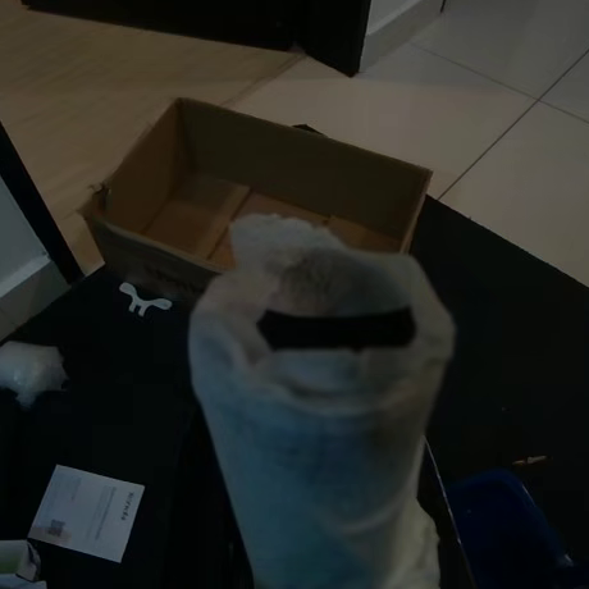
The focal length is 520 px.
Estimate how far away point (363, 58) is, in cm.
132.2
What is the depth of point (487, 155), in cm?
112.2
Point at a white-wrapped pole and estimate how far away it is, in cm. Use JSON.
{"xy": [316, 429], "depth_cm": 12.1}
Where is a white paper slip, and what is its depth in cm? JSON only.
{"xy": [86, 512], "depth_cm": 65.9}
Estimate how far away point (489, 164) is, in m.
1.11
